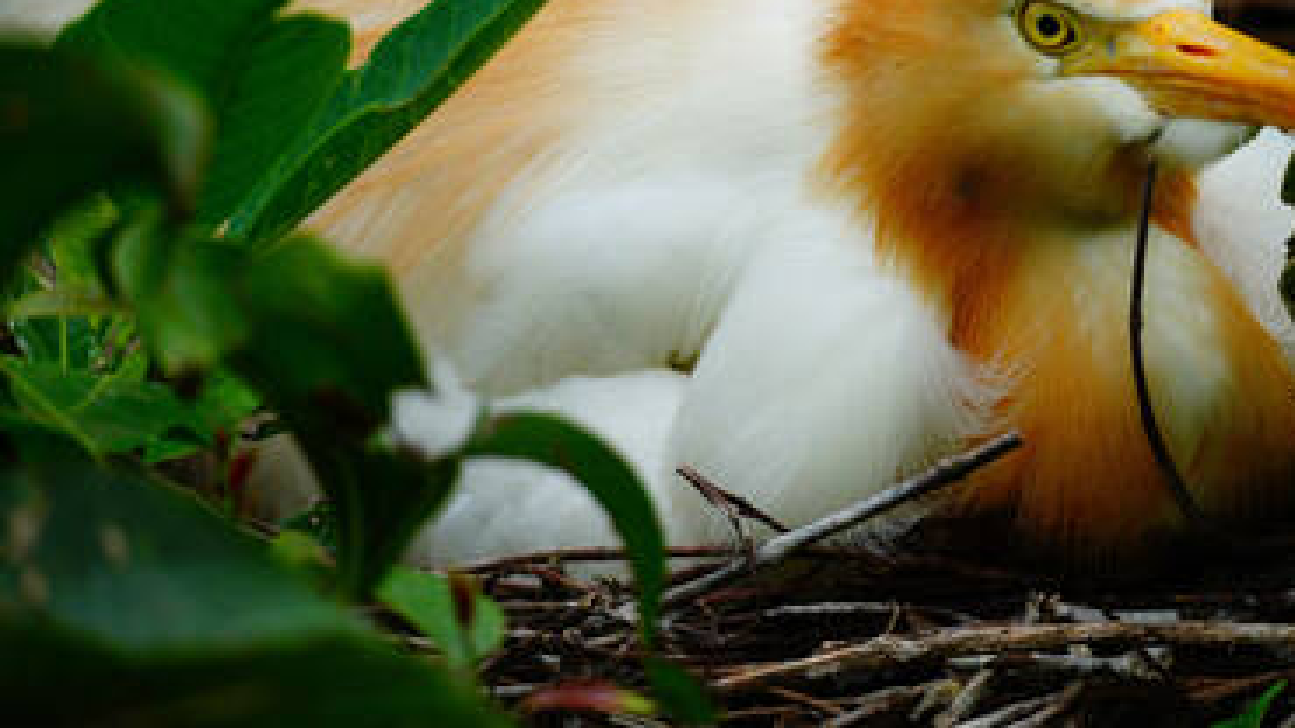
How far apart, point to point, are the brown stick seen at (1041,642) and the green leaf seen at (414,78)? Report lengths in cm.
18.4 cm

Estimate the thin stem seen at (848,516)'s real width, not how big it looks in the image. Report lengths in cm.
0.4 cm

